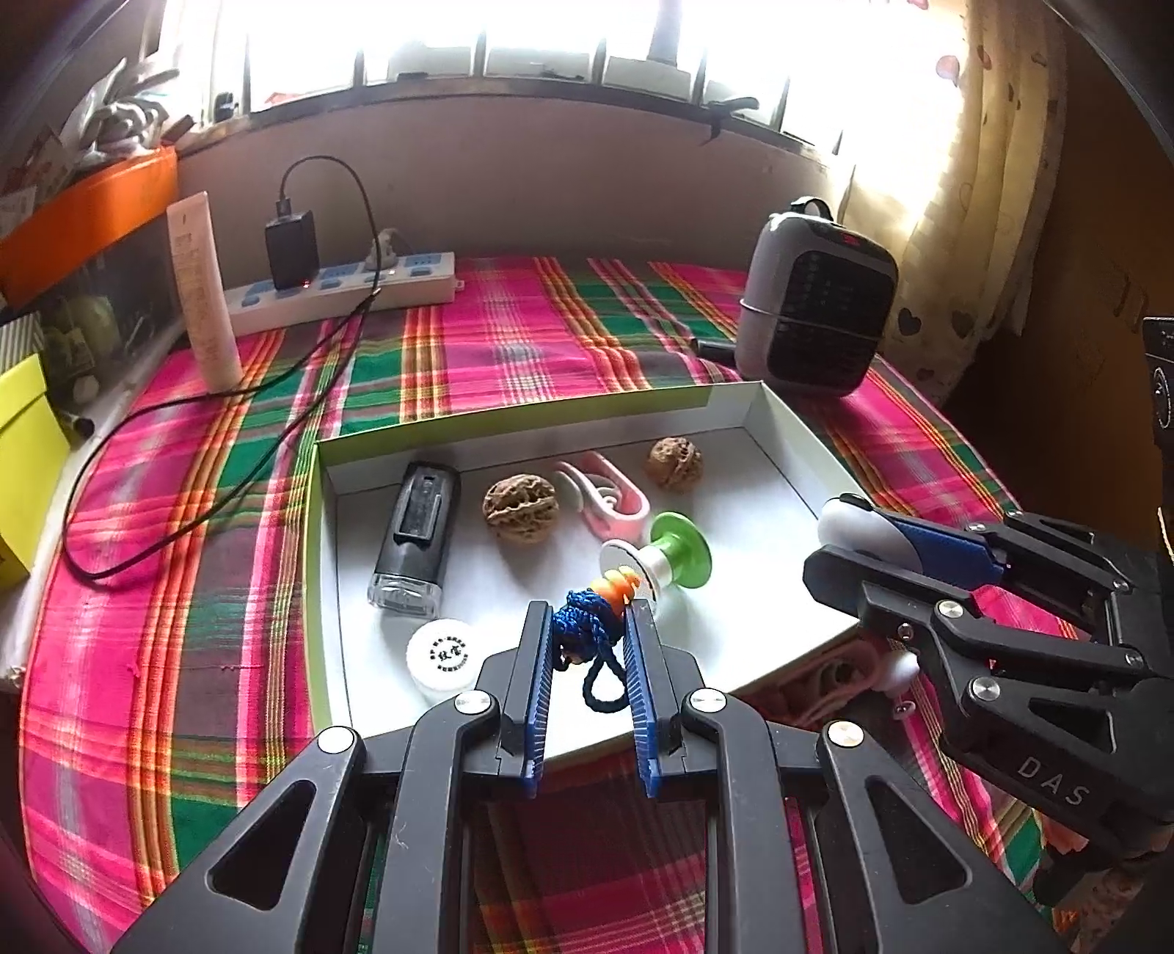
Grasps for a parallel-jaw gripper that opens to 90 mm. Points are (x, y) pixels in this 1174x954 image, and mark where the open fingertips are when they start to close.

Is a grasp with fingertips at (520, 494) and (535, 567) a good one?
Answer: Yes

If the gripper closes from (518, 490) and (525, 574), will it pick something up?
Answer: Yes

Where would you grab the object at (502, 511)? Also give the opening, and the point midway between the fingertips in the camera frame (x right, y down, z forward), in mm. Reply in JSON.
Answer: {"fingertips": [[464, 536], [579, 531]], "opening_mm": 48, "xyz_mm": [-27, 15, 187]}

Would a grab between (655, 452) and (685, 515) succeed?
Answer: Yes

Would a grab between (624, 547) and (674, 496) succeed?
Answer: No

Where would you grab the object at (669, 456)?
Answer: [[646, 454], [674, 516]]

